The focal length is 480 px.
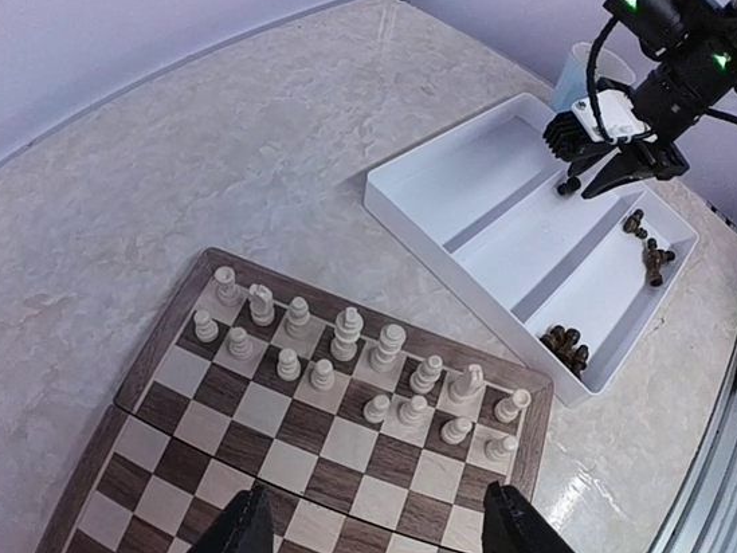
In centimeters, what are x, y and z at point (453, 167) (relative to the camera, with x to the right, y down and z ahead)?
(8.7, -11.2, 47.3)

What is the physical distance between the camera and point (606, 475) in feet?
1.05

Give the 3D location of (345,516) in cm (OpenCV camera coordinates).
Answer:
(-1.4, 14.7, 26.6)

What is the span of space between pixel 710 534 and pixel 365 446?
12.65 inches

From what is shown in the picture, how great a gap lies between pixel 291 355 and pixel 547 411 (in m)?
0.19

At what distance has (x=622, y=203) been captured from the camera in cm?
48.3

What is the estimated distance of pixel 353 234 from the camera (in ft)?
1.36

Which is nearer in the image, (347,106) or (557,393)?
(557,393)

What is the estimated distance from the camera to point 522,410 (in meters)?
0.32

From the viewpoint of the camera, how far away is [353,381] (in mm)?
316

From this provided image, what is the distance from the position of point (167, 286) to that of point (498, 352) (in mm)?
274

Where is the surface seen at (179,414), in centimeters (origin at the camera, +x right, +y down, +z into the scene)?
(-12.4, 9.0, 28.6)

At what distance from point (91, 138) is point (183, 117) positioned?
4.17 inches

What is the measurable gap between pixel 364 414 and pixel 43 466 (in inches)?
9.48

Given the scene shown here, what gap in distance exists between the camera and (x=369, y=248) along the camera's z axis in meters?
0.41

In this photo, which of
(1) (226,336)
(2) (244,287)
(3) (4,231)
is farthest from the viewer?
(3) (4,231)

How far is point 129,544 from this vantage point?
0.24m

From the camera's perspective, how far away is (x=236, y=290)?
33.2cm

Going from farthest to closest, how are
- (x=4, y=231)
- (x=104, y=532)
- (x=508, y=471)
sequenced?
(x=4, y=231) > (x=508, y=471) > (x=104, y=532)

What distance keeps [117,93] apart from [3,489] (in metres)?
0.46

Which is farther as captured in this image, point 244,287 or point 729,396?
point 729,396

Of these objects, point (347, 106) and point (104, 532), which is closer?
point (104, 532)

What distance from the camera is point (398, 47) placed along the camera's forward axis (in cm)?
59.8
